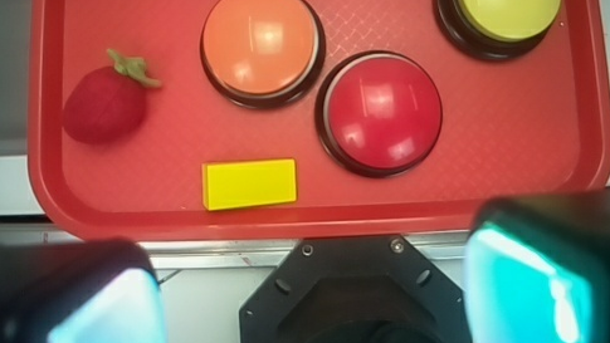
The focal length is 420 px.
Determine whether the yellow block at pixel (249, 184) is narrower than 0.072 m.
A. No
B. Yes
B
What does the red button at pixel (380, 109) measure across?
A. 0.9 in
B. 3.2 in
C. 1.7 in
B
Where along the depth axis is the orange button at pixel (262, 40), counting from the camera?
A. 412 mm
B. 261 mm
B
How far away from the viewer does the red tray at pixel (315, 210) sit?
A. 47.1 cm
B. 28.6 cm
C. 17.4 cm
B
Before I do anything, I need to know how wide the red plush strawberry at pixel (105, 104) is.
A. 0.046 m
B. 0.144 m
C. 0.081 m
A
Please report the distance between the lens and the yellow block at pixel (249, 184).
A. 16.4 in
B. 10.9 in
B
